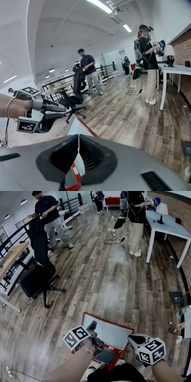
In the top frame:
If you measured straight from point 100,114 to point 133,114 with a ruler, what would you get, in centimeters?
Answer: 66.1
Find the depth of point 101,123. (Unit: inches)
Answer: 45.9
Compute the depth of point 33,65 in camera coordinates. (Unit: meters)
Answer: 2.070
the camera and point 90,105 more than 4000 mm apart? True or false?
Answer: False.
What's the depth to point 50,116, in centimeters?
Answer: 20.3
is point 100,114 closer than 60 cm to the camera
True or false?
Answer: False.
